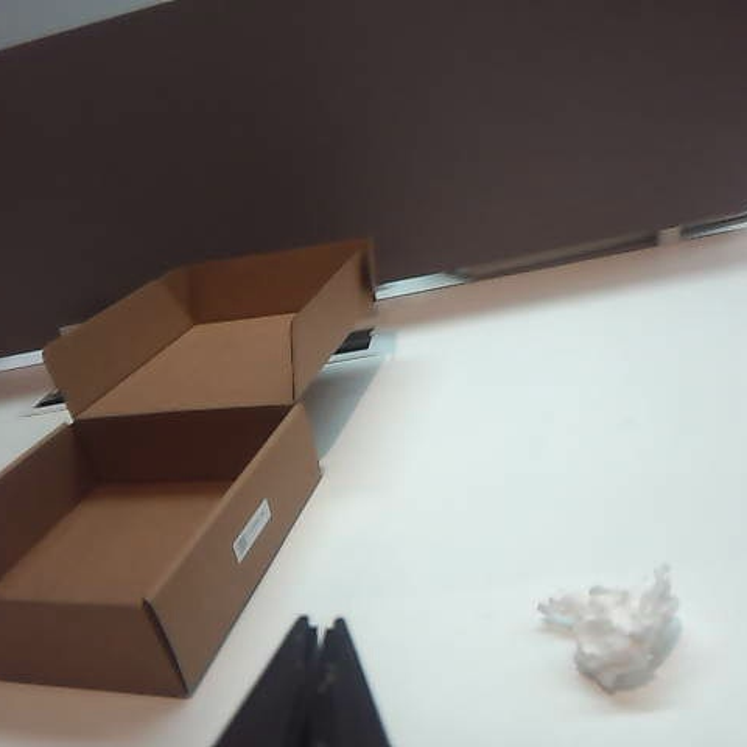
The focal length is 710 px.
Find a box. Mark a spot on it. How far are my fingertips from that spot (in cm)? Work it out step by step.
Where the fingertips would meet: at (322, 646), depth ~ 9.6 cm
Box: at (148, 545), depth ~ 47.4 cm
Forward = object depth - fingertip depth = 47.4 - 9.6 = 37.8 cm
Right of the fingertips ~ -15.1 cm
Down from the fingertips ~ 7.9 cm
Straight-line distance = sqrt(forward**2 + right**2 + down**2) = sqrt(37.8**2 + (-15.1)**2 + 7.9**2) = 41.5 cm
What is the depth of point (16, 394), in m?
0.809
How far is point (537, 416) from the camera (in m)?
0.513
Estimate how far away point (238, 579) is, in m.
0.399
